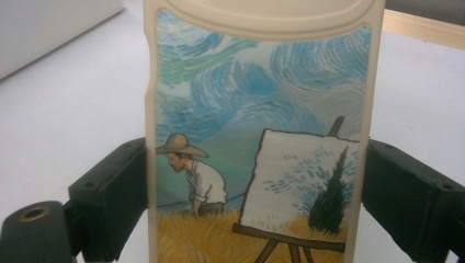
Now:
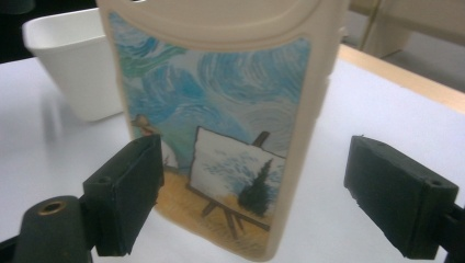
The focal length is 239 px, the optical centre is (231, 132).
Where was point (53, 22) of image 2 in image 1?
out of view
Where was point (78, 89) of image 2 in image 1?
out of view
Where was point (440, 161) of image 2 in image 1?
hidden
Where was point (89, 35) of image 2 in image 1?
out of view
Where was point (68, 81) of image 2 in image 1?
out of view
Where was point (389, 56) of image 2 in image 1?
out of view
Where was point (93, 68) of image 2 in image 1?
out of view
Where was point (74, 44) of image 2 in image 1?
out of view
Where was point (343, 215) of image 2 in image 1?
hidden
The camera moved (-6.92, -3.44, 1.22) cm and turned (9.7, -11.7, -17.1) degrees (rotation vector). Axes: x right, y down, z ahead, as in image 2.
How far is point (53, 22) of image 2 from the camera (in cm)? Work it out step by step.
Match in image 1: out of view, so can't triangulate
Depth by eye ≈ 27.6 cm
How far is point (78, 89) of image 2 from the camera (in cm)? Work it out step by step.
Match in image 1: out of view, so can't triangulate
Depth by eye ≈ 24.2 cm
